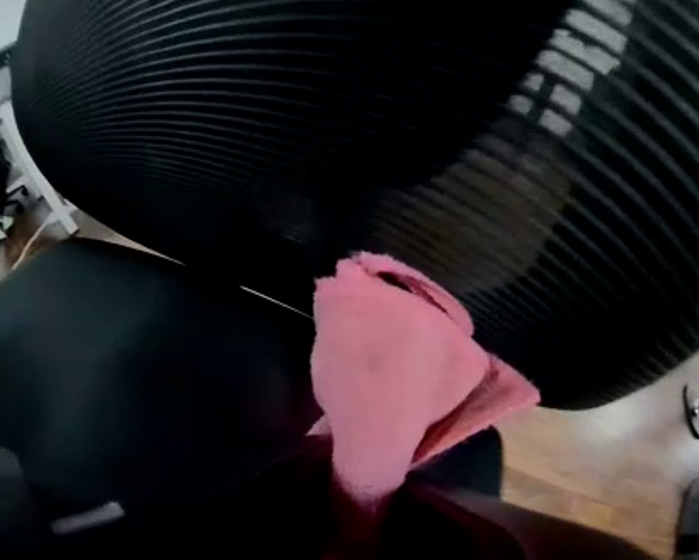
Seen from the camera, the cloth near 386,371 lies at a depth of 90 mm.
The vector from the cloth near 386,371 to pixel 358,305 has a length of 27 mm.
The depth of pixel 453,300 is 86 mm.
The camera is separated from pixel 366,394 by 89 mm.
Seen from the camera, pixel 381,421 lies further off than pixel 441,499 by about 28 mm.
